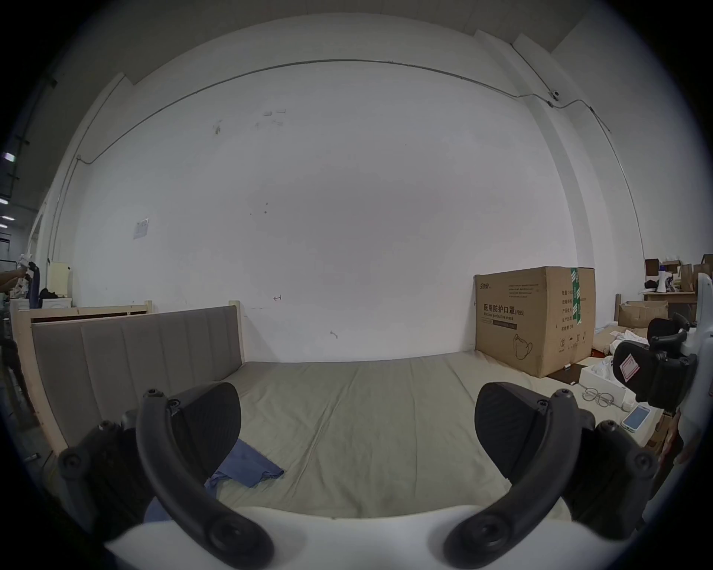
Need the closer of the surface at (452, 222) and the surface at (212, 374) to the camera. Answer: surface at (212, 374)
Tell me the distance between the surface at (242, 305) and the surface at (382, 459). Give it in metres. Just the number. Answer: 1.14
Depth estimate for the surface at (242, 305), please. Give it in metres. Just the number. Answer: 1.18
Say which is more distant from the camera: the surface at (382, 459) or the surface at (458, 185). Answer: surface at (458, 185)
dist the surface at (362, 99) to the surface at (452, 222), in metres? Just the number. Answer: 1.24
